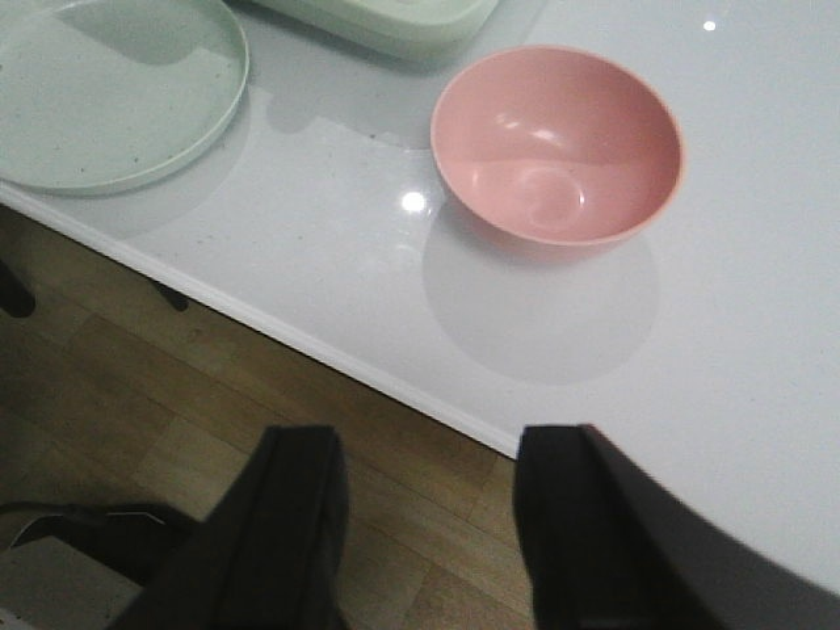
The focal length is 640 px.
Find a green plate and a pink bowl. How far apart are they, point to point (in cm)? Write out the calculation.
Green plate: pixel (121, 88), depth ≈ 41.5 cm
Pink bowl: pixel (555, 145), depth ≈ 40.2 cm
Difference across the image ≈ 27.7 cm
Depth difference = 41.5 - 40.2 = 1.3 cm
Total distance = √(difference across the image² + depth difference²) = √(27.7² + 1.3²) = 27.7 cm
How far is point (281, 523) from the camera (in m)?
0.09
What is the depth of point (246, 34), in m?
0.45
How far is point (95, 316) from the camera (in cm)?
118.9
